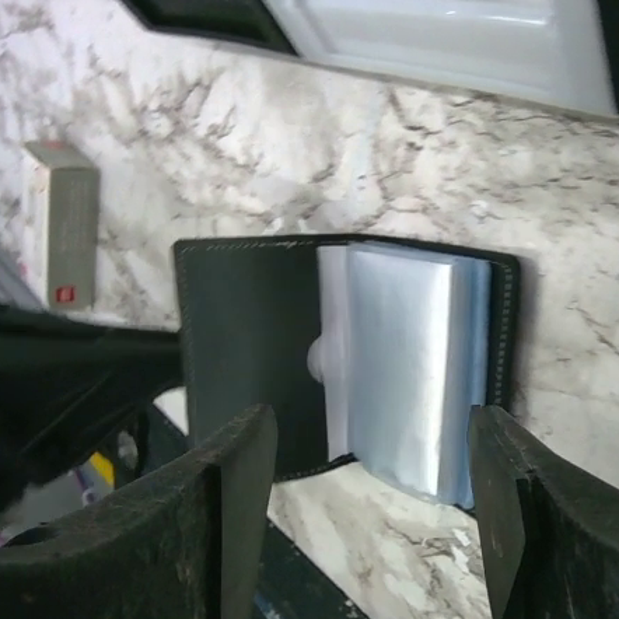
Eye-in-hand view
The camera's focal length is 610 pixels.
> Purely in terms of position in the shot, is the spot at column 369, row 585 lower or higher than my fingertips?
Lower.
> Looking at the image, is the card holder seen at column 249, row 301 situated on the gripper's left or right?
Left.
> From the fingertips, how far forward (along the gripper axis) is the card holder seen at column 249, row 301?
~0.084 metres.
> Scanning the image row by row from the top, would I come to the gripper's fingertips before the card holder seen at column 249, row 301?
No.
